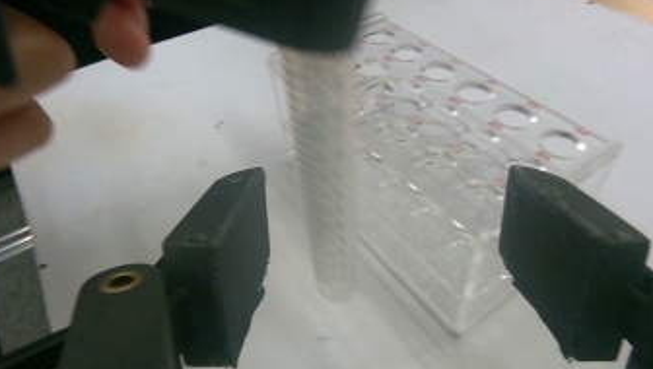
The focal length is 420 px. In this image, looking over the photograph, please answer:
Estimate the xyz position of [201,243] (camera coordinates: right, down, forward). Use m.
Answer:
(-0.021, 0.010, 0.073)

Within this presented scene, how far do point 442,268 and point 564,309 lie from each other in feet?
0.30

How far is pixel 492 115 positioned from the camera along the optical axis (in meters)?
0.18

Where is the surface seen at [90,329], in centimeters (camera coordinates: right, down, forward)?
(-3.3, 2.1, 6.1)

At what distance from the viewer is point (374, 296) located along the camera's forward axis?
8.06 inches

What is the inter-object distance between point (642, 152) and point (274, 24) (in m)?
0.27

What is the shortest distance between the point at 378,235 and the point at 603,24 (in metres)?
0.32

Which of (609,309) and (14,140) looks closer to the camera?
(609,309)

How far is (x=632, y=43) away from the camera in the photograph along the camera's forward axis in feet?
1.11

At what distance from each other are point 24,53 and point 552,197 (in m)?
0.14

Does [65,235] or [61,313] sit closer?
[61,313]

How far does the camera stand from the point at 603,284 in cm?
7.0

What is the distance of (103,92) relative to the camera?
0.36m

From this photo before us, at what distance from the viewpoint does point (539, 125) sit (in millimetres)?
175

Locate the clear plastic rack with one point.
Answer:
(447, 173)

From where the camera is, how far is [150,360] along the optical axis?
0.06m

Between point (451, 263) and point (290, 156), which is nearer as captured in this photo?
point (451, 263)

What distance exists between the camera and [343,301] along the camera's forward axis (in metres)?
0.20
